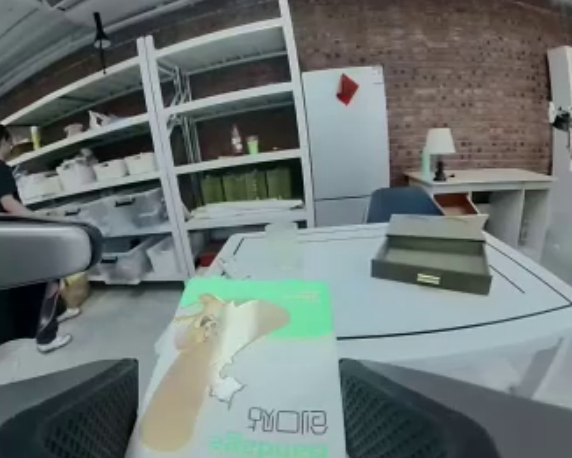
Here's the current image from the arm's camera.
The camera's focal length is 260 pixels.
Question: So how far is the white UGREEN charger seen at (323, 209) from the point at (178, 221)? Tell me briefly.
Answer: No white UGREEN charger in view, so I can't say.

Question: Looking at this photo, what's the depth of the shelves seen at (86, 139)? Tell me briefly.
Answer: From where the picture was taken, the shelves seen at (86, 139) is about 5.8 ft away.

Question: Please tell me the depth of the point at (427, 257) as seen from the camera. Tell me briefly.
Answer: The point at (427, 257) has a depth from the camera of 2.1 ft.

